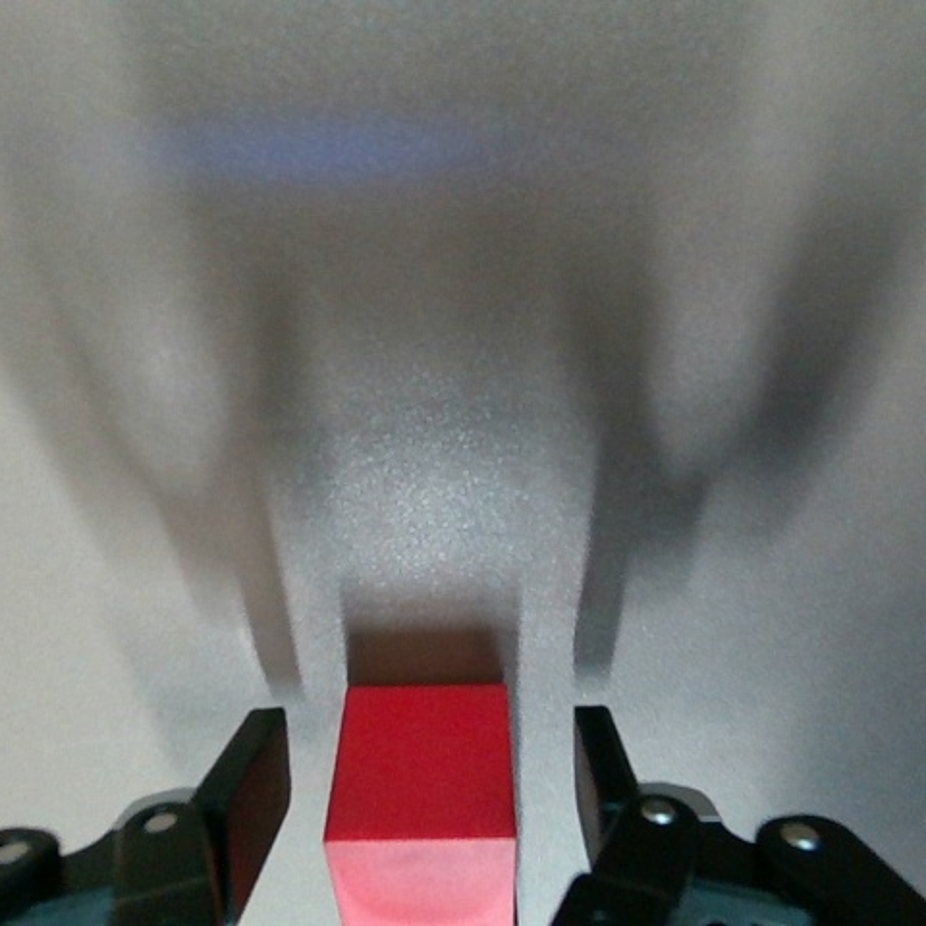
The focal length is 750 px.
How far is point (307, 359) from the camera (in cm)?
11.9
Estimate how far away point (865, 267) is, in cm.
11.2
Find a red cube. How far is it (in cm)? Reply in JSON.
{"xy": [421, 762], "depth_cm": 14.2}
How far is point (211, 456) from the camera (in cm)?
12.8
